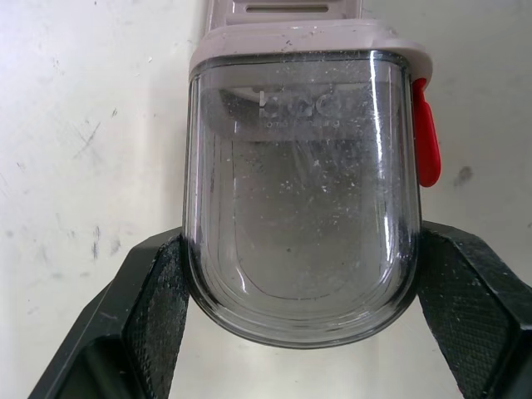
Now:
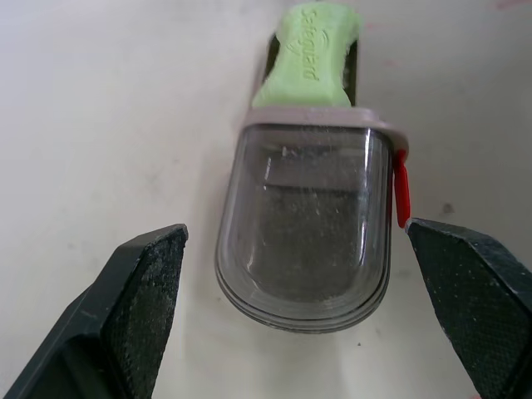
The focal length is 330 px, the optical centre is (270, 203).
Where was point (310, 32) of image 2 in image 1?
out of view
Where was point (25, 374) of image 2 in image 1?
on the gripper
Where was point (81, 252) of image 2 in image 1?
[25, 235]
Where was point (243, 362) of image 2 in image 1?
[224, 358]
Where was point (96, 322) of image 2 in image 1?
on the gripper
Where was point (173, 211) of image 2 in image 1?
[122, 181]
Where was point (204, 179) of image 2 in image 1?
[154, 135]
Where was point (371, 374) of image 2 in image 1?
[360, 369]
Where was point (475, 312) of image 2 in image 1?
on the gripper
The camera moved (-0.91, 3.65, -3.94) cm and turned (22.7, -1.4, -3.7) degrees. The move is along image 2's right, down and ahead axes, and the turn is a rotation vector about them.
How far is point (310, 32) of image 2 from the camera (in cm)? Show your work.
Match in image 1: out of view, so can't triangulate
Depth by eye ≈ 17.1 cm
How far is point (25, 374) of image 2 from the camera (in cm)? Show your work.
Match in image 1: it moves with the camera, so can't triangulate
Depth by eye ≈ 5.2 cm
